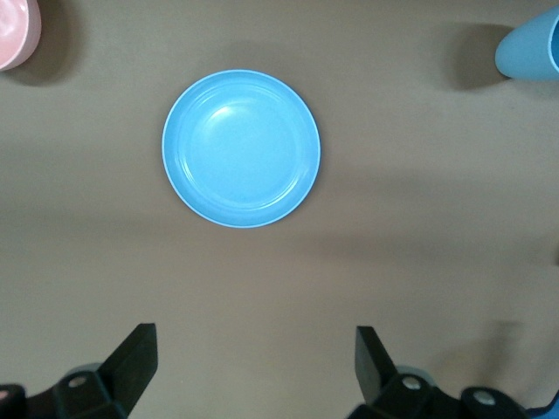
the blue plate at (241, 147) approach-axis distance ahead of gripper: 29.2 cm.
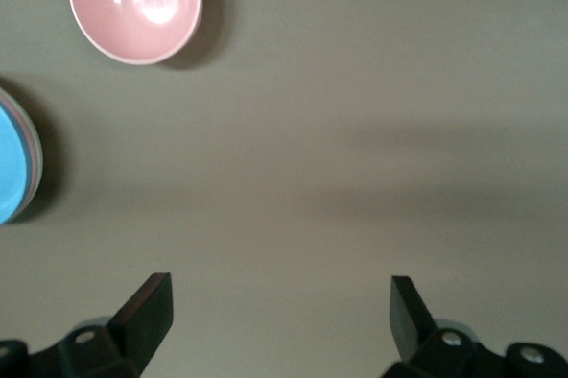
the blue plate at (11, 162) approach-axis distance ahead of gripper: 28.6 cm.
